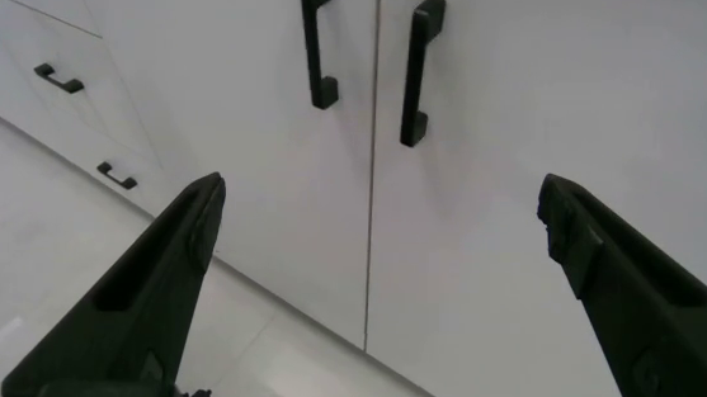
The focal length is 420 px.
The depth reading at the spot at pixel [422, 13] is 0.229 meters.
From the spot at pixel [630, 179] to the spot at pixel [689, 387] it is 0.209 meters.
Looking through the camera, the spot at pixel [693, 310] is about 0.072 meters away.
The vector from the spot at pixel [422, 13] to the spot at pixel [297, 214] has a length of 0.317 meters.
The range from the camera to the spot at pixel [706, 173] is 0.214 meters.
